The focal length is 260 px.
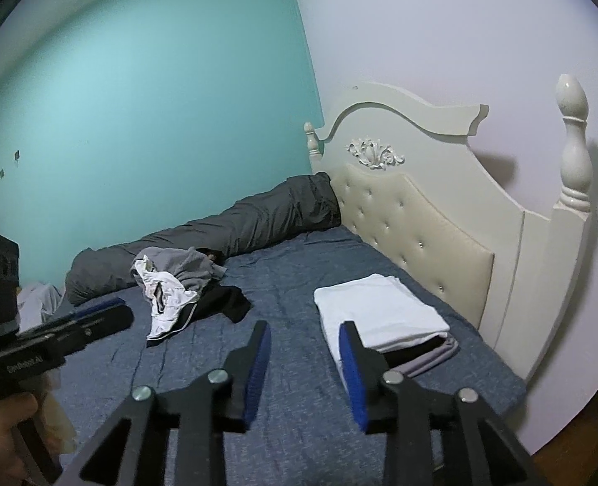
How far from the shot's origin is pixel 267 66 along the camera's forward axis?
3.951ft

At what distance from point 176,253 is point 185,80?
0.973 metres

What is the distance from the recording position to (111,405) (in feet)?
1.668

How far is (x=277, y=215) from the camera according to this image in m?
1.256

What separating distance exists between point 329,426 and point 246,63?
1.610 m

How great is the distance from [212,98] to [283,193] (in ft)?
2.284

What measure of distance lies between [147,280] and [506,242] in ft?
4.080

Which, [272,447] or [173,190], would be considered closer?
[272,447]

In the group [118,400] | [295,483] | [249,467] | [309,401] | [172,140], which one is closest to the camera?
[295,483]

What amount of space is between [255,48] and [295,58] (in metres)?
0.242

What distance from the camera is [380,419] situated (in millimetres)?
67

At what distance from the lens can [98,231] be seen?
1294mm

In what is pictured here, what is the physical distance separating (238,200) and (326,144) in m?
0.601

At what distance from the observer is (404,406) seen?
0.064 meters

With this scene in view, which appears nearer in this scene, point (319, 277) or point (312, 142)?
point (319, 277)

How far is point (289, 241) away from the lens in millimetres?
1285

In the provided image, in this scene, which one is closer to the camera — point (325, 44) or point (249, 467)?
point (249, 467)

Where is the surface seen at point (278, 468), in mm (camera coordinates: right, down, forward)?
(-41, 392, 322)

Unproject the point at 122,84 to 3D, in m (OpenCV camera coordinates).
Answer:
(-1.043, -0.962, 1.041)

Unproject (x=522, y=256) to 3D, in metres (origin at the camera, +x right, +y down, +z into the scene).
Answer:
(0.404, 0.015, 0.336)

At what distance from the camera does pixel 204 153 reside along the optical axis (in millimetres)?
1325

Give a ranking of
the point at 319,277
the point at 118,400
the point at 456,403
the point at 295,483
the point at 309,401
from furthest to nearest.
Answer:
the point at 319,277
the point at 118,400
the point at 309,401
the point at 295,483
the point at 456,403

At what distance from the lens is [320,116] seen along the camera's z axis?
53.72 inches
